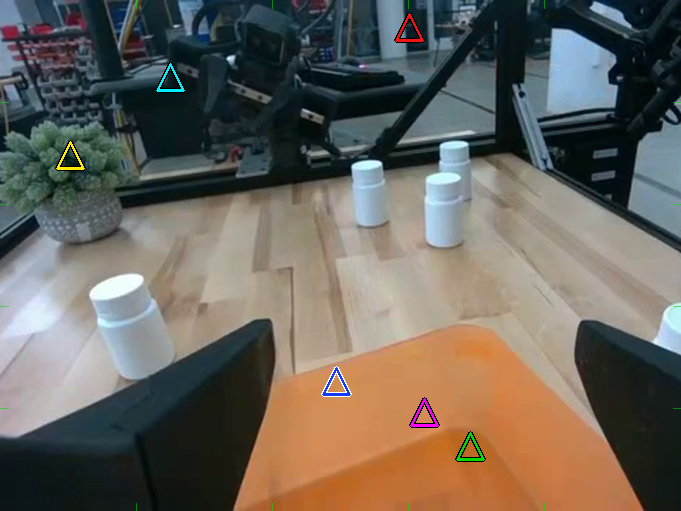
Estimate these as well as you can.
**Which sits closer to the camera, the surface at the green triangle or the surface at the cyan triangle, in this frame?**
surface at the green triangle

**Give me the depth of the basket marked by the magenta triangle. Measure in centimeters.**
27.7

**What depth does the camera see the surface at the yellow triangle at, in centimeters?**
57.1

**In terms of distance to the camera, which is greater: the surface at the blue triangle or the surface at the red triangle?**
surface at the red triangle

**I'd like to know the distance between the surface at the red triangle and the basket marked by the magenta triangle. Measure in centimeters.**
389.4

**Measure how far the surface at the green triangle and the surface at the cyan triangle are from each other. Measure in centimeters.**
51.0

